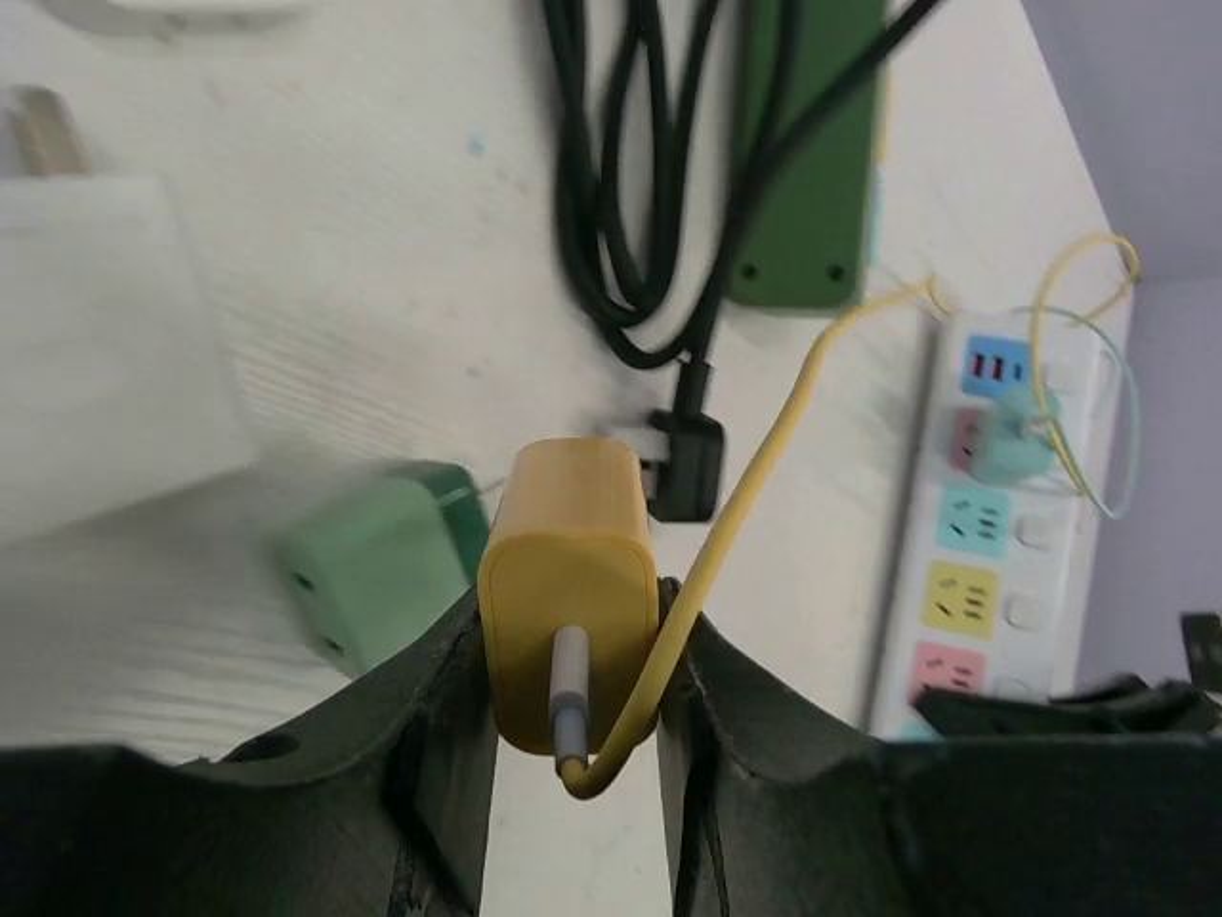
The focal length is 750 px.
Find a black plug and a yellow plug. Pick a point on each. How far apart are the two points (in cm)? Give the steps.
Black plug: at (684, 488), depth ≈ 23.6 cm
Yellow plug: at (566, 562), depth ≈ 10.9 cm
Difference across the image ≈ 2.9 cm
Depth difference = 23.6 − 10.9 = 12.7 cm
Distance = √(difference across the image² + depth difference²) = √(2.9² + 12.7²) = 13.0 cm
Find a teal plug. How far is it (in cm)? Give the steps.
Position in the image: (1012, 453)
Edges: (999, 399), (1017, 483)
Span in pixels = √((1017 − 999)² + (483 − 399)²) = 86 px
True span ≈ 4.6 cm
Distance from the camera = focal length × true span / span in pixels = 750 × 4.6 / 86 = 40.1 cm
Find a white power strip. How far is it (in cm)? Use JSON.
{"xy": [995, 558], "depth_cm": 38.3}
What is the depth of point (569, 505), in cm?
11.7
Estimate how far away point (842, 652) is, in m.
0.377
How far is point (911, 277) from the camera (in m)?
0.408
